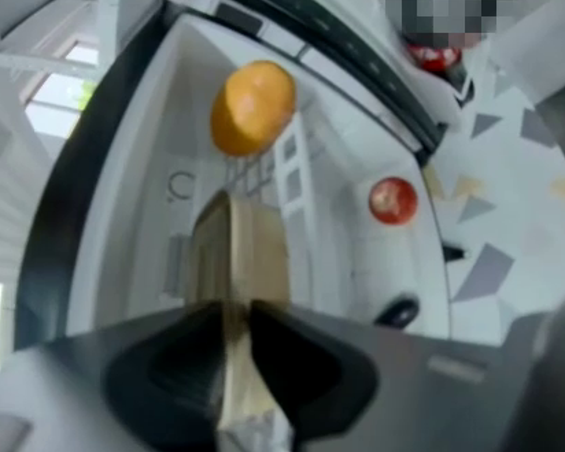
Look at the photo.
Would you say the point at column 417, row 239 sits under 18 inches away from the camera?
yes

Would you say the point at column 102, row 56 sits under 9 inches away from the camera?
no

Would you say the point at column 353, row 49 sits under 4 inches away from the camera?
no

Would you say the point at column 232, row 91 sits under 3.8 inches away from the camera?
no

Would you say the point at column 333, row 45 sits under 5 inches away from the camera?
no

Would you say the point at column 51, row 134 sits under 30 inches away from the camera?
no

